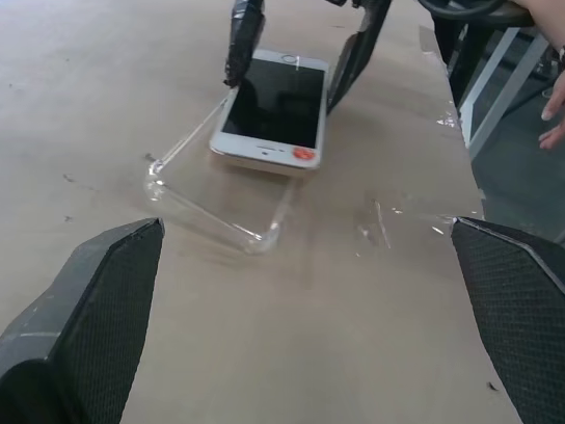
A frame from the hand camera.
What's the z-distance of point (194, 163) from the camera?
Close to 20.7 centimeters.
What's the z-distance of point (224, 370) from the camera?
Close to 13.4 centimeters.
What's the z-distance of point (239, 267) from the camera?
Close to 16.7 centimeters.
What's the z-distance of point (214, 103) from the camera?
Close to 24.9 centimeters.
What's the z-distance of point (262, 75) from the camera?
Close to 25.8 centimeters.
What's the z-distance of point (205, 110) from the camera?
Close to 24.2 centimeters.
